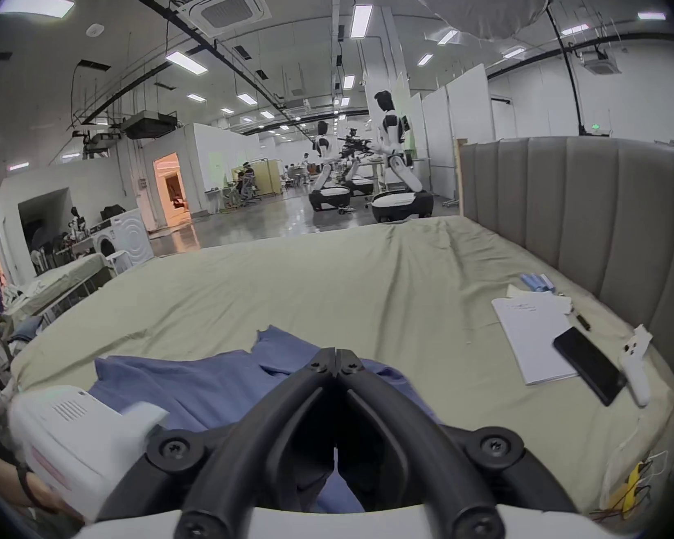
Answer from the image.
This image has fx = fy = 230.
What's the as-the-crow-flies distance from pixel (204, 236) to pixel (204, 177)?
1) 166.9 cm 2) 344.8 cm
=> 2) 344.8 cm
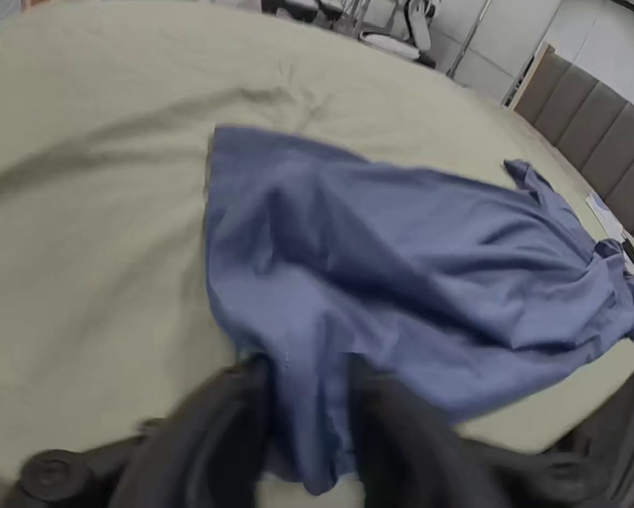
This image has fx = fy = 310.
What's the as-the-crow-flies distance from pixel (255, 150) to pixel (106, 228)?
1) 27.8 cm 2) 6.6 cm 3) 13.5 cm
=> 3) 13.5 cm
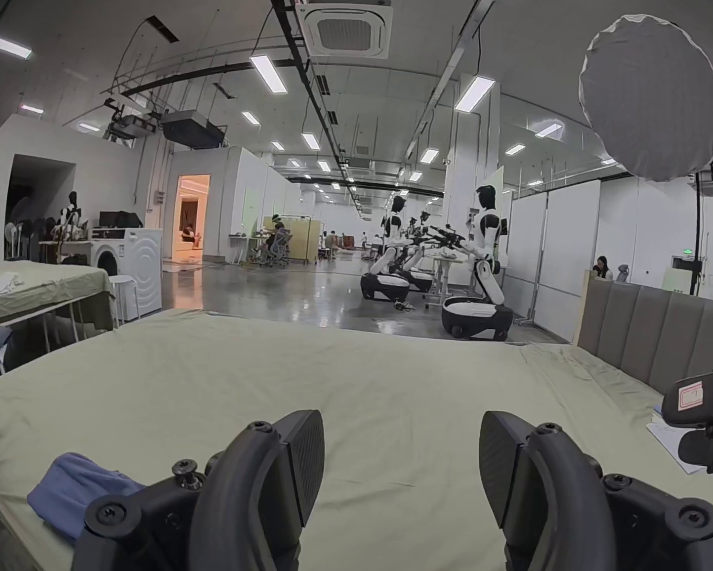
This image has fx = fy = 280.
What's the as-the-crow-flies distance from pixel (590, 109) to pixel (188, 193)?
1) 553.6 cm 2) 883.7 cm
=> 2) 883.7 cm
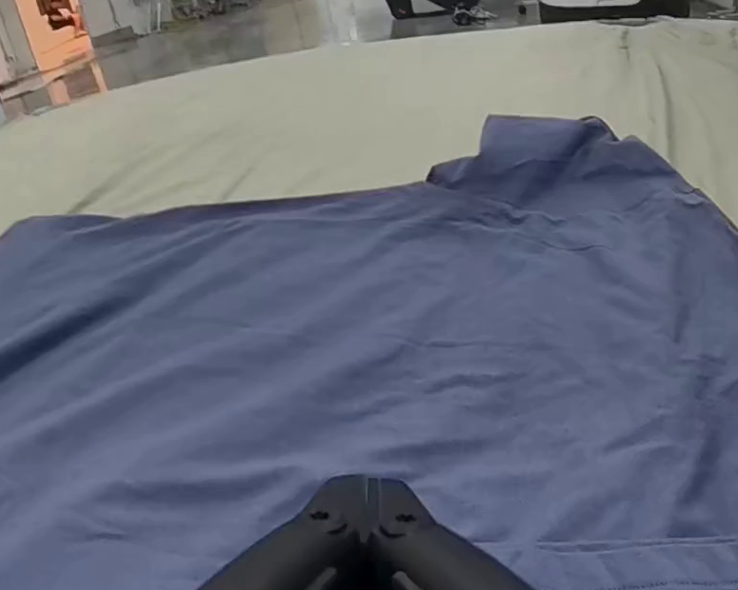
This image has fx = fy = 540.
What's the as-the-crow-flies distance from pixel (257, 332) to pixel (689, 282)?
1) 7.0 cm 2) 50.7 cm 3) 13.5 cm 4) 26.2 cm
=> 4) 26.2 cm
